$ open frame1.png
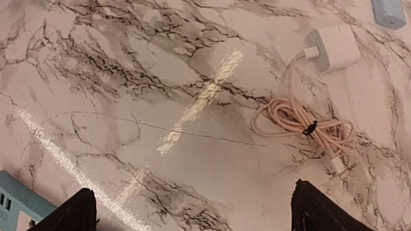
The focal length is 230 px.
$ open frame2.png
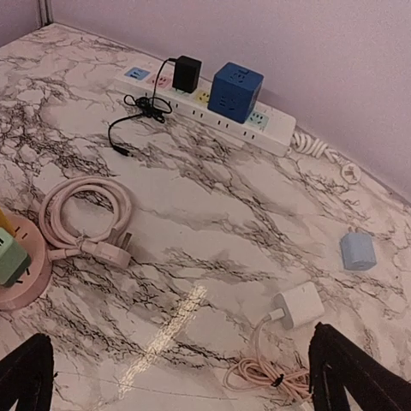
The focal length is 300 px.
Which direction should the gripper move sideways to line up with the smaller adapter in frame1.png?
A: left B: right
B

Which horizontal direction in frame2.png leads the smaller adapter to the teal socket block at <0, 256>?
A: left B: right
A

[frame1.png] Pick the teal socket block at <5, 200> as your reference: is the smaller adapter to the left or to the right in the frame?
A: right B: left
A

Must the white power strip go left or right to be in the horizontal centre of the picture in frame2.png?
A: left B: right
A

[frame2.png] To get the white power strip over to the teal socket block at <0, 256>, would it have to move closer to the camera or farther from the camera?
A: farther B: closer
B

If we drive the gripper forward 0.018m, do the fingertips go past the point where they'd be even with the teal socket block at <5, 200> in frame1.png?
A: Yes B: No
B

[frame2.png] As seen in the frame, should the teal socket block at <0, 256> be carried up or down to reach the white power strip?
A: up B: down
A

